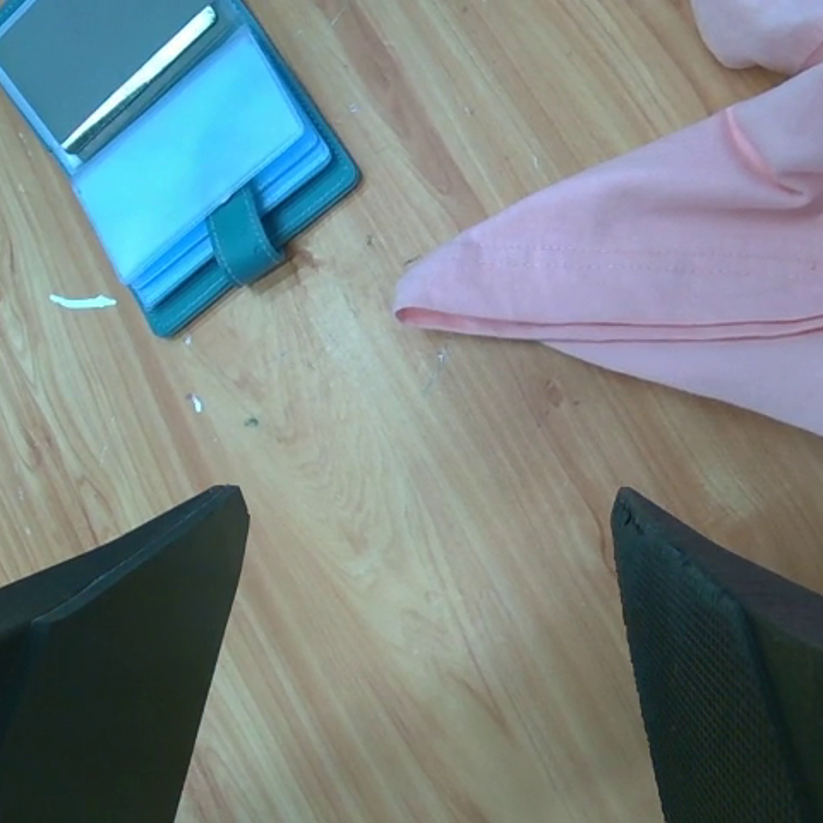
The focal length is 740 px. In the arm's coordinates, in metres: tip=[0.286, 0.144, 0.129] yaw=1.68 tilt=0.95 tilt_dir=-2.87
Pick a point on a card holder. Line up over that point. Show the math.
Card holder: at (216, 175)
Where the gripper would land: (505, 485)
Offset right in the image ≈ -0.106 m
Offset up in the image ≈ 0.115 m
Image right, in the arm's axes = (cos(yaw), sin(yaw)) = (cos(1.68), sin(1.68)) = (-0.109, 0.994)
Image up, in the arm's axes = (-sin(yaw), cos(yaw)) = (-0.994, -0.109)
Move = offset right * image right + offset up * image up = -0.106 * (-0.109, 0.994) + 0.115 * (-0.994, -0.109) = (-0.103, -0.118) m
Target = tip + move = (0.286, 0.144) + (-0.103, -0.118) = (0.183, 0.026) m
Distance to move = sqrt((-0.103)^2 + (-0.118)^2) = 0.157 m
Lined up before moving (within 0.02 m)? 0.157 >= 0.02, so no
